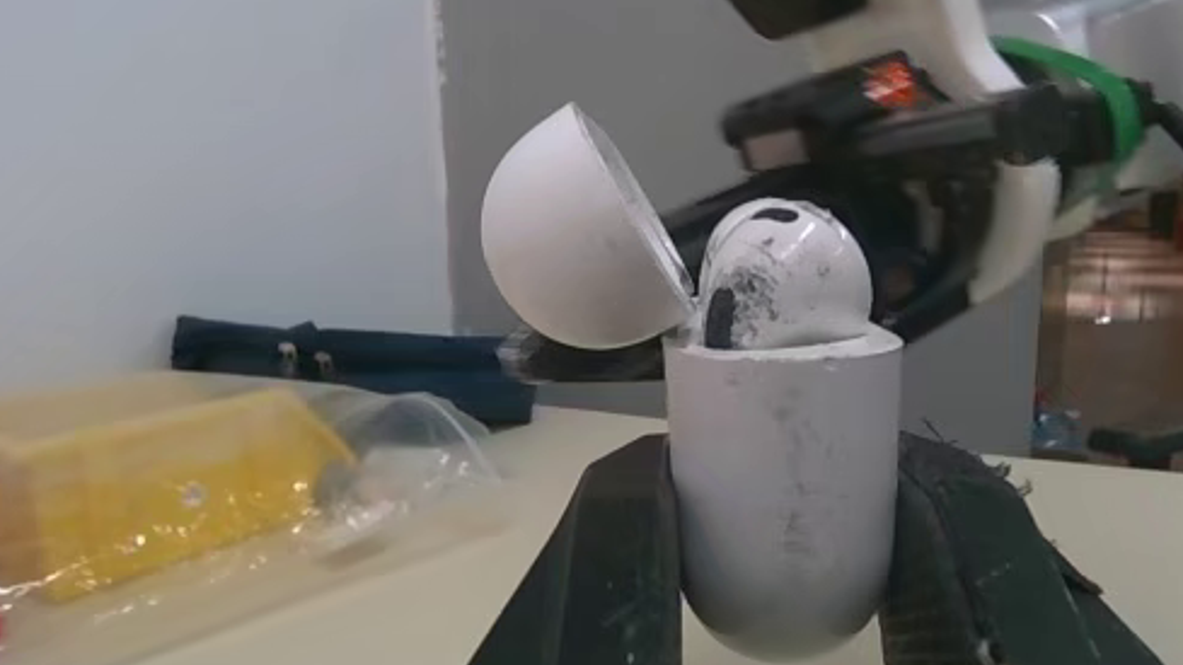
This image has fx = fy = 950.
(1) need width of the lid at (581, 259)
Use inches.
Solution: 0.7 in.
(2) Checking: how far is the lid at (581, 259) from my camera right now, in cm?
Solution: 9.0 cm.
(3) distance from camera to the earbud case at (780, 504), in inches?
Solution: 3.1 in.
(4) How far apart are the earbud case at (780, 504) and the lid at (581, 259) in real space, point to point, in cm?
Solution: 3.1 cm.
